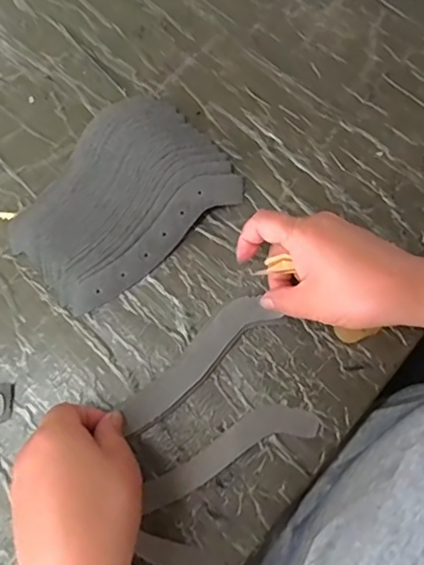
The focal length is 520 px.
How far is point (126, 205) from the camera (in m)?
0.42
